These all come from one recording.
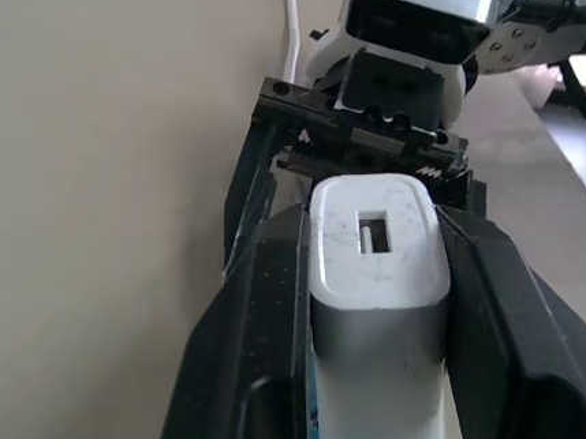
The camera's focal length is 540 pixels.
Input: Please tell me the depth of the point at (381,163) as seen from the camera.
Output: approx. 19.7 centimeters
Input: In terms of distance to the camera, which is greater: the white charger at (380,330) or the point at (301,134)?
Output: the point at (301,134)
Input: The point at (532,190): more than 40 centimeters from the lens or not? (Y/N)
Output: N
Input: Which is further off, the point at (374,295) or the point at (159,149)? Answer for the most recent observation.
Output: the point at (159,149)
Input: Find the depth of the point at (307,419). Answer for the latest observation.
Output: approx. 6.5 centimeters
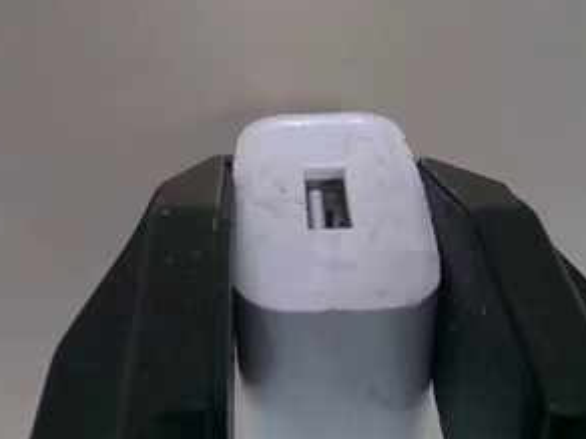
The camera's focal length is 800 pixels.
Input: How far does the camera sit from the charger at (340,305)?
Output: approx. 7.8 centimeters
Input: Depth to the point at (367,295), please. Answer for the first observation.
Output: approx. 8.0 centimeters
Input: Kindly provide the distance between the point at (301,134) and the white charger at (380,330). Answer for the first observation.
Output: approx. 12.7 centimeters
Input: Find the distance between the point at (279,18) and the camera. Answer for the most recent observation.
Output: approx. 10.0 centimeters
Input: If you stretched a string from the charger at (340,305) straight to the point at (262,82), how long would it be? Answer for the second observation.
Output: approx. 3.9 centimeters
